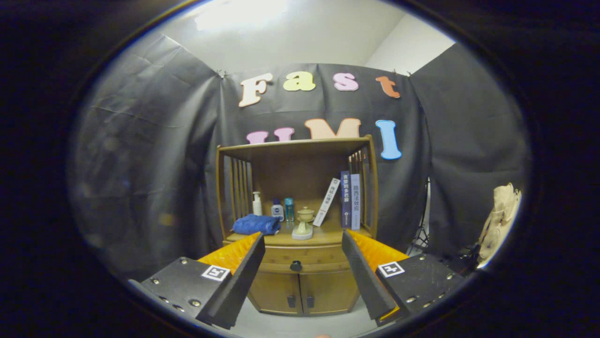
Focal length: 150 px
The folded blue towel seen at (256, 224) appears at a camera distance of 53.7 cm.
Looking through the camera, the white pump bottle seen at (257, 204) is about 73.5 cm away.
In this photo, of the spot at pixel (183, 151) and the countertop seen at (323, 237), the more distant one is the spot at pixel (183, 151).
